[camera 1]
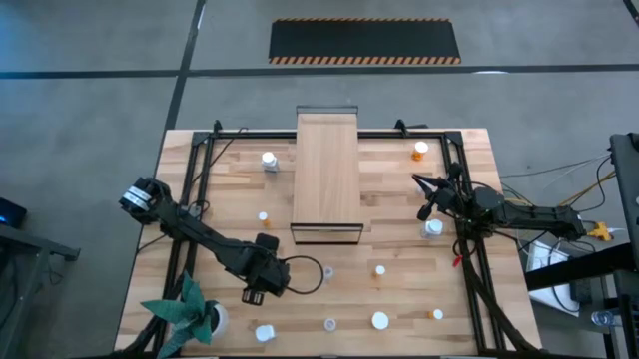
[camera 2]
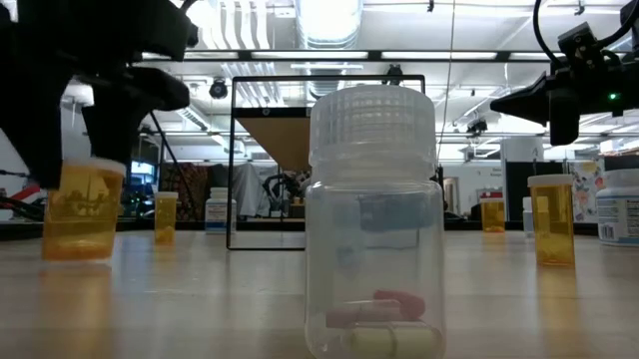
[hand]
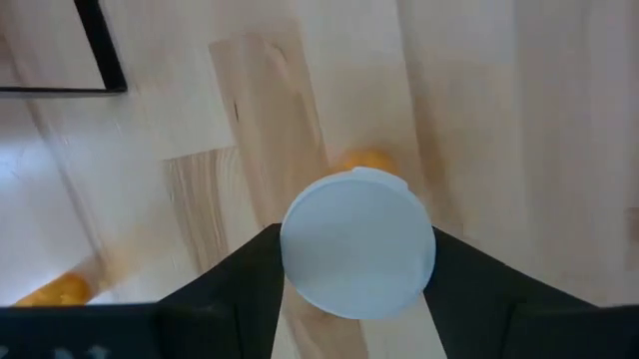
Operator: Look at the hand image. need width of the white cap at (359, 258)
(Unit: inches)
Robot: 1.8
